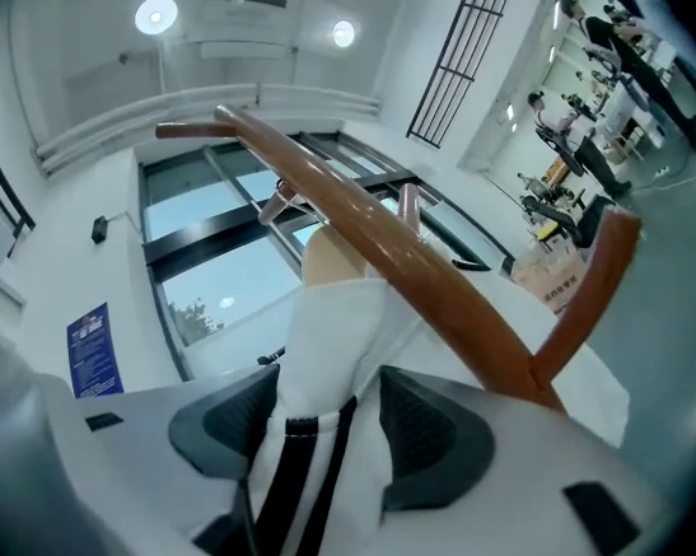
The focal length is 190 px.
Operator: Where in the image do you see a rack, and how far from the camera (in feet)?
Robot: 430,291, 0.4 feet
Operator: I need the actual distance from the surface at 253,304 to the surface at 294,246, not the on-screen one.
Robot: 1.6 feet
